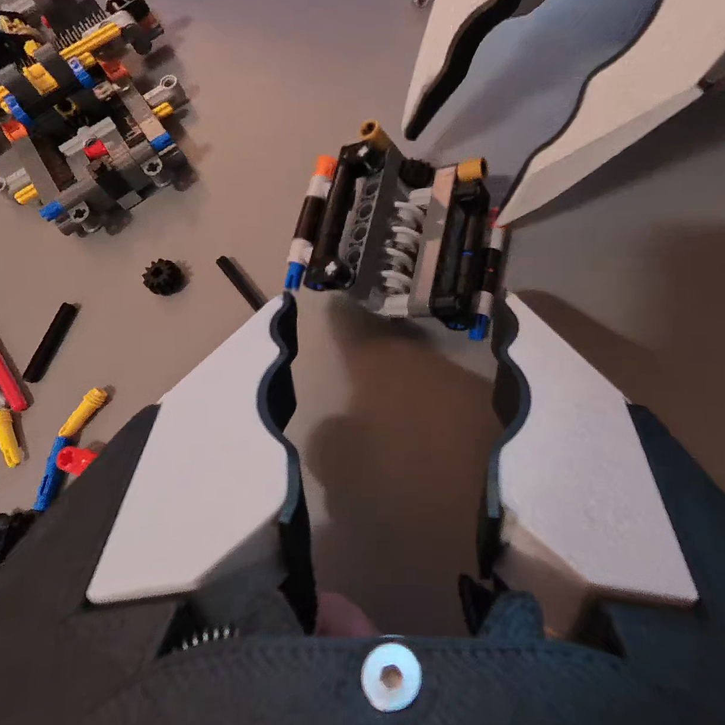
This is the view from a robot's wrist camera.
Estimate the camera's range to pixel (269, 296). ~7.0 inches
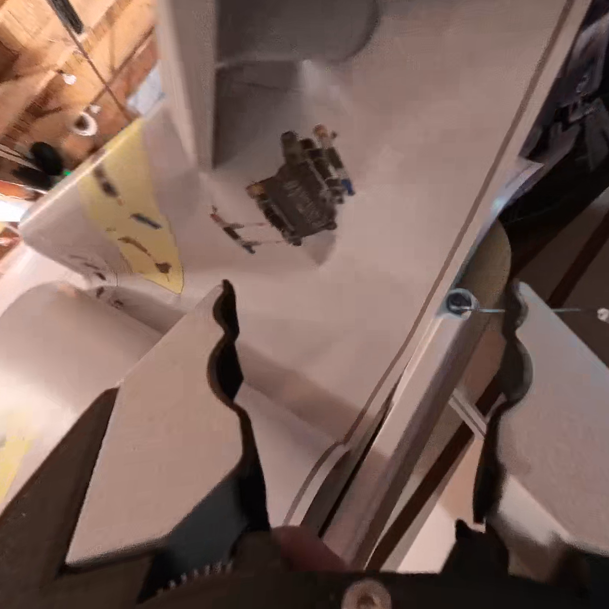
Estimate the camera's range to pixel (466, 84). ~4.9 inches
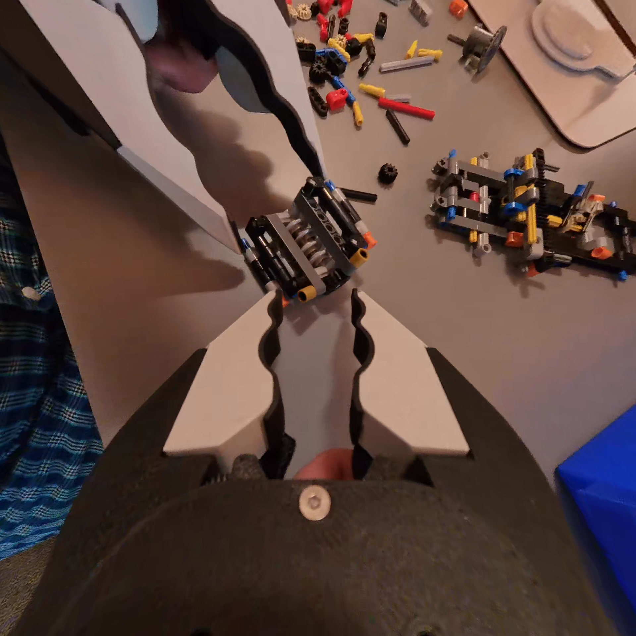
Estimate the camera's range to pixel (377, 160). ~7.9 inches
